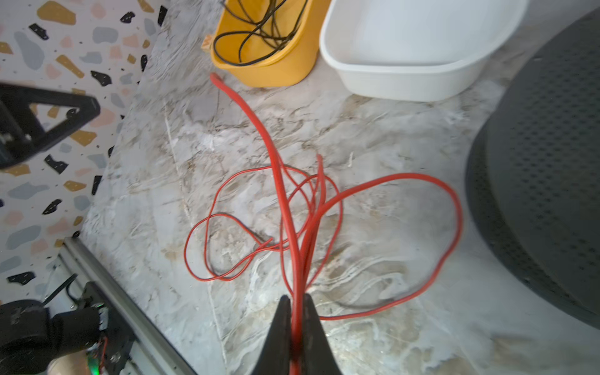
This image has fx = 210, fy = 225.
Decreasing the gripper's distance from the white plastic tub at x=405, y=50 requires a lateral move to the right.
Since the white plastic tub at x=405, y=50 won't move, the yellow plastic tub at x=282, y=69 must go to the right in the image to meet it.
